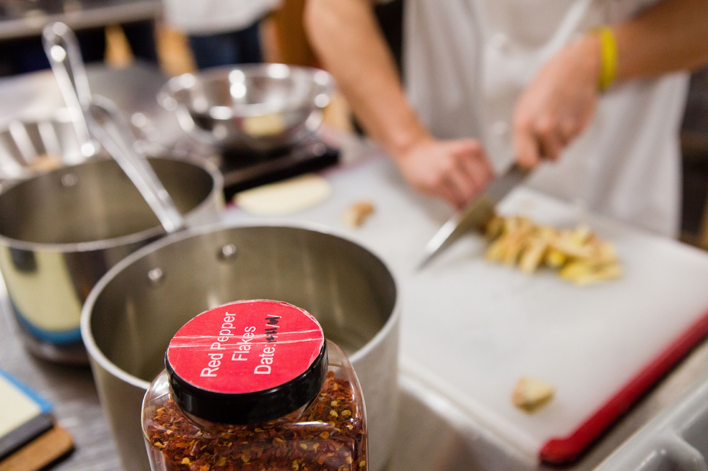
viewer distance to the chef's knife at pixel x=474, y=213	0.748 m
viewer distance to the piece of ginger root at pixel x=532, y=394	0.549 m
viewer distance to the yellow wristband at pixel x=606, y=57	0.802 m
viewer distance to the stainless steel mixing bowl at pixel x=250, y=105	0.994 m
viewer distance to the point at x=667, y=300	0.662 m
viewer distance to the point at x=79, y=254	0.520 m
